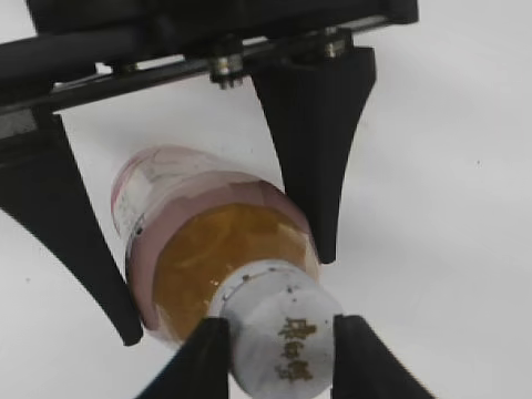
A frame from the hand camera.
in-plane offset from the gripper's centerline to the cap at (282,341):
1 millimeter to the left / 4 millimeters up
